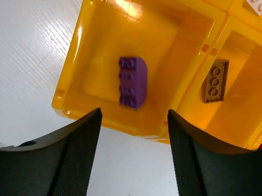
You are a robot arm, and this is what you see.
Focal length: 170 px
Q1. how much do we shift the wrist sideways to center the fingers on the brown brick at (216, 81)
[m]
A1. Right by 0.116 m.

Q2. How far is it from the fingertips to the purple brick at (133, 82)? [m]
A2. 0.069 m.

